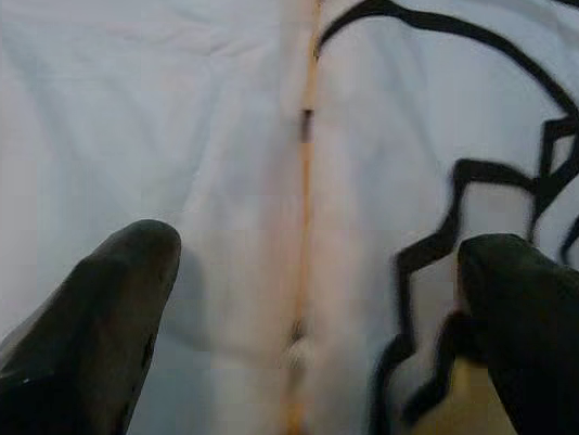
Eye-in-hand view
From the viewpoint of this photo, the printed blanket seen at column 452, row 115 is five inches away.
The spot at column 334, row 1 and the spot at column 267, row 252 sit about three inches from each other.
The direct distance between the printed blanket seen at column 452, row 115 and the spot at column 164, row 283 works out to three inches.
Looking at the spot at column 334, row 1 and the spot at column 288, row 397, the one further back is the spot at column 334, row 1.
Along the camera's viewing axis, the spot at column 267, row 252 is five inches out.
